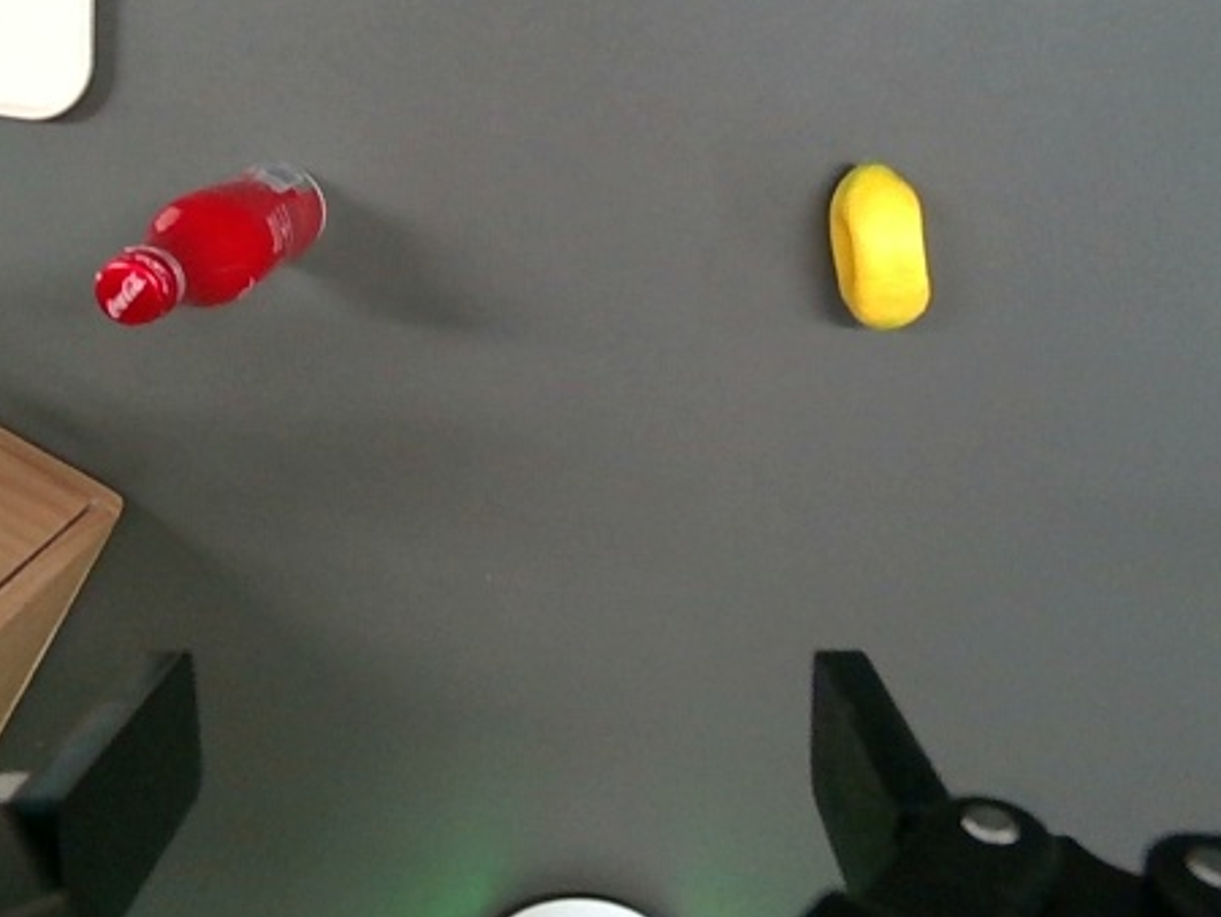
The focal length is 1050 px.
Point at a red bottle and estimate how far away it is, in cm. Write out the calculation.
Position in the image: (229, 231)
Opposite edges: (190, 196), (231, 300)
Apparent span = sqrt((231 - 190)**2 + (300 - 196)**2) = 112 px
Actual span ~ 4.9 cm
Distance from the camera = focal length * actual span / apparent span = 1050 * 4.9 / 112 = 45.9 cm
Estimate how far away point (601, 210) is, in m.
0.559
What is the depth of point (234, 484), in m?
0.611
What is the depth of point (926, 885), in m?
0.086
